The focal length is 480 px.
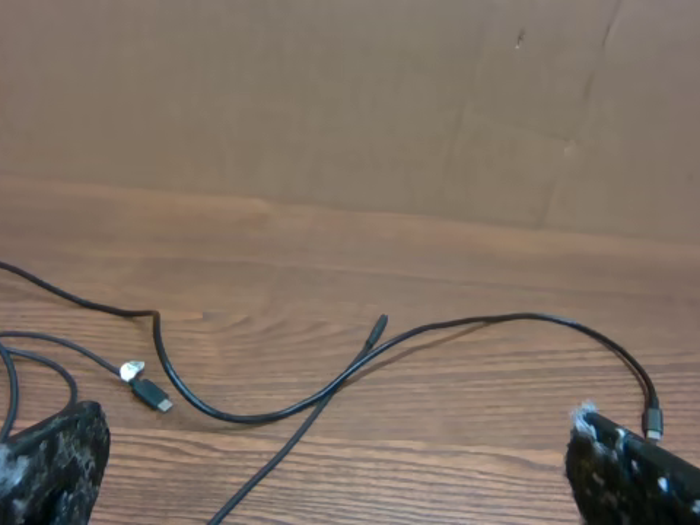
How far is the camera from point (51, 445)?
76mm

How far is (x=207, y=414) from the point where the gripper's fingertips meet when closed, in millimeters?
221

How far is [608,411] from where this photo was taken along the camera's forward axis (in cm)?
35.3

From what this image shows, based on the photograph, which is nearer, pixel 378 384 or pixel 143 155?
pixel 378 384

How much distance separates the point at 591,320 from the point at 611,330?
2.0cm

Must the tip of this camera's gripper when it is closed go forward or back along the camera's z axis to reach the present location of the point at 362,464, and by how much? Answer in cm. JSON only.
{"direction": "forward", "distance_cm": 19.1}

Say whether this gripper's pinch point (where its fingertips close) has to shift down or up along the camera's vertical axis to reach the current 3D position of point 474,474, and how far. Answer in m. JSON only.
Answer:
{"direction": "down", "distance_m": 0.096}

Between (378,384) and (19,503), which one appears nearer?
(19,503)

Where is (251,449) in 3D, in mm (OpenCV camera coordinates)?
(-60, 113, 285)

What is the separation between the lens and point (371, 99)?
561mm

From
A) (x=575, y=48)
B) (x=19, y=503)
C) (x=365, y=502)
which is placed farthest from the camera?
(x=575, y=48)

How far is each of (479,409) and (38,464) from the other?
30.9 cm

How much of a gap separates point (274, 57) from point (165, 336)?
340 millimetres

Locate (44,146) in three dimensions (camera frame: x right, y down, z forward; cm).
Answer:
(-37.4, -14.2, 57.1)

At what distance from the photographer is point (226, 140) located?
0.576 meters

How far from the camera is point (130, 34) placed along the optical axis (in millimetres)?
516

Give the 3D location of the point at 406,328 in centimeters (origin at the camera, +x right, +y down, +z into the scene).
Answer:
(4.9, 5.7, 41.1)

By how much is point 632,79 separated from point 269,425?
0.566 meters

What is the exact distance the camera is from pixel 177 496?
0.831ft

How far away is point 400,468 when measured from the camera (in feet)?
0.943

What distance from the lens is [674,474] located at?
0.067 meters

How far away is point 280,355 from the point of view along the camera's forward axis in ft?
1.188

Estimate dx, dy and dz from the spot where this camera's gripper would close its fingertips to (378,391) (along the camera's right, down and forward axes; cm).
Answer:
(2.3, 5.9, 24.7)

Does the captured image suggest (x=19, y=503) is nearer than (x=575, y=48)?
Yes

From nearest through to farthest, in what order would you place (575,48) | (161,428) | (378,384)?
(161,428) < (378,384) < (575,48)

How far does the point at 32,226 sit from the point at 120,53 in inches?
8.44

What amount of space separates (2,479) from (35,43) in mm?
607
